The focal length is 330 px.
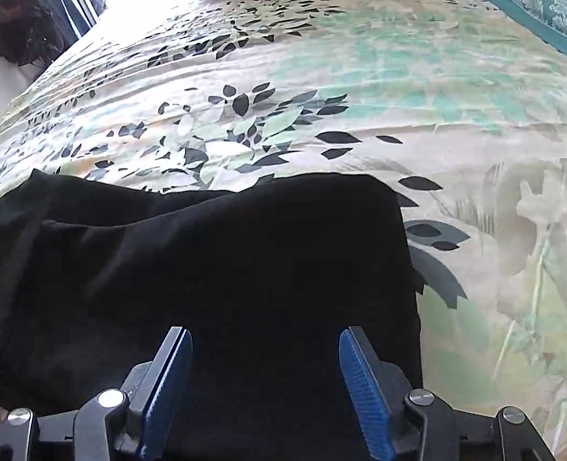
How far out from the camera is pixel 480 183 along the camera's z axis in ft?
0.706

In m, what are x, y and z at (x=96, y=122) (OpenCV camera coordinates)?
(-0.280, -0.168, 0.423)

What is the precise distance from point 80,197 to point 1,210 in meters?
0.154

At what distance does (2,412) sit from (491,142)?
47.1 centimetres

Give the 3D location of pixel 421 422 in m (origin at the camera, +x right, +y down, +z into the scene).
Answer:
(0.034, 0.046, 0.065)

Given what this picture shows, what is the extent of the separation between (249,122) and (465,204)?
0.730ft

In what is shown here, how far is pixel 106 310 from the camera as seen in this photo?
0.624ft

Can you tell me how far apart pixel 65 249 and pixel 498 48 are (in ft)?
2.005

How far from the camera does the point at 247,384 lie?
0.146 m

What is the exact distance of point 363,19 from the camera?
506 mm

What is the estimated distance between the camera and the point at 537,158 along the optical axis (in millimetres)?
219

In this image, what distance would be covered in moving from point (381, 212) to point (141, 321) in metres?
0.152

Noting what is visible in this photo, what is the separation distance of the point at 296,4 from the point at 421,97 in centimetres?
52.7

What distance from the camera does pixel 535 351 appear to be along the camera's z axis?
135 mm

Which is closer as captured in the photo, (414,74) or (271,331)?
(271,331)

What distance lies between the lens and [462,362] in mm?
146

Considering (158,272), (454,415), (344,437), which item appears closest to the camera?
(454,415)

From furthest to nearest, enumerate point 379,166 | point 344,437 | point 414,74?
point 414,74 → point 379,166 → point 344,437

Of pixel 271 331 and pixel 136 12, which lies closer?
pixel 271 331

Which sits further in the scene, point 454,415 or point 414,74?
point 414,74

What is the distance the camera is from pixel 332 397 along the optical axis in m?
0.136

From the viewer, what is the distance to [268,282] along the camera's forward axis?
0.168 metres

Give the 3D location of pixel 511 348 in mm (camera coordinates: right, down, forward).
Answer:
(127, 62, 142)
